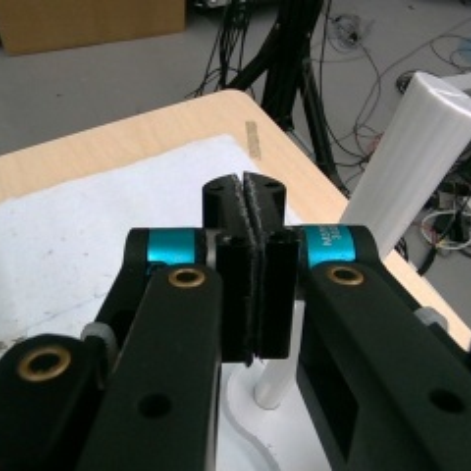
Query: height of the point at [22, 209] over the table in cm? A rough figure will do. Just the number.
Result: 0
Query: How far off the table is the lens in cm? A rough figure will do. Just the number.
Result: 31
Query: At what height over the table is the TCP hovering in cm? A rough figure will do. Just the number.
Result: 22
